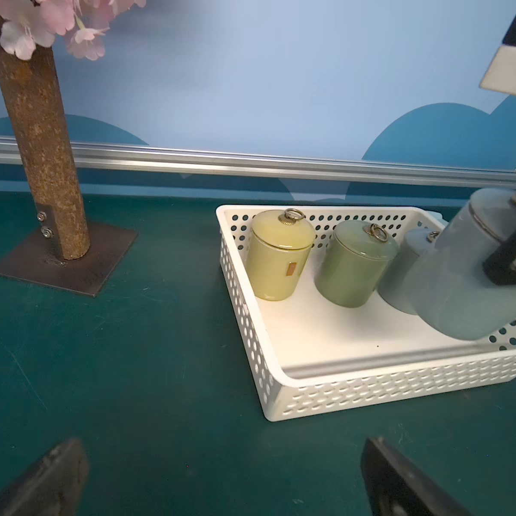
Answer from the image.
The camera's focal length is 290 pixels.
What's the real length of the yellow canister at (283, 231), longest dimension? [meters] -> 0.107 meters
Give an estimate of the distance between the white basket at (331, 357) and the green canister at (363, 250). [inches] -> 4.8 inches
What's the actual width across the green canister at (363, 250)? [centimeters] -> 7.1 centimeters
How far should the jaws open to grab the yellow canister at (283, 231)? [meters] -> 0.070 meters
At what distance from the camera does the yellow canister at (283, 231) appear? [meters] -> 0.333 meters
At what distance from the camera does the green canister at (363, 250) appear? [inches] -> 13.3 inches
